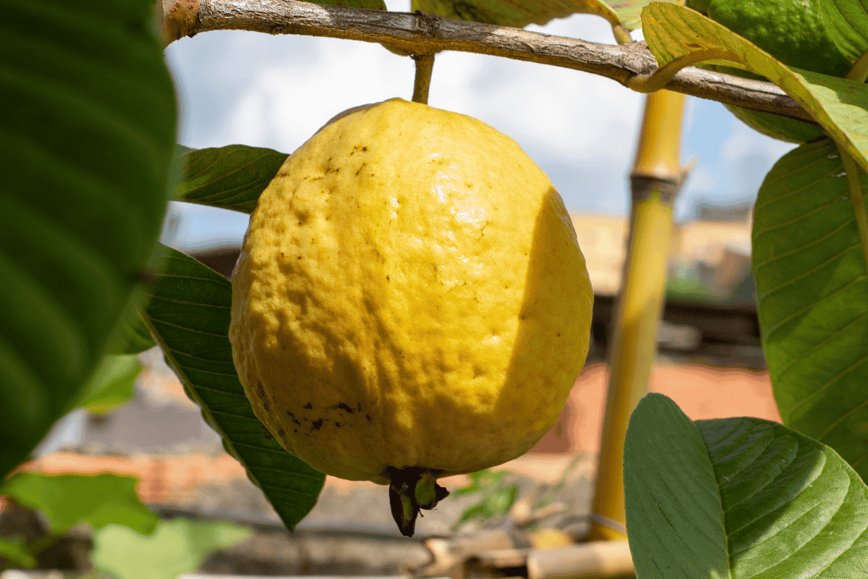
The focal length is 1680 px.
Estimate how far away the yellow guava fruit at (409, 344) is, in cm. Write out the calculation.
Edge pixels: (540, 169), (275, 438)
Actual span ≈ 7.5 cm
Apparent span = √((540 - 275)² + (438 - 169)²) = 378 px
Depth = focal length · actual span / apparent span = 1680 · 7.5 / 378 = 33.3 cm
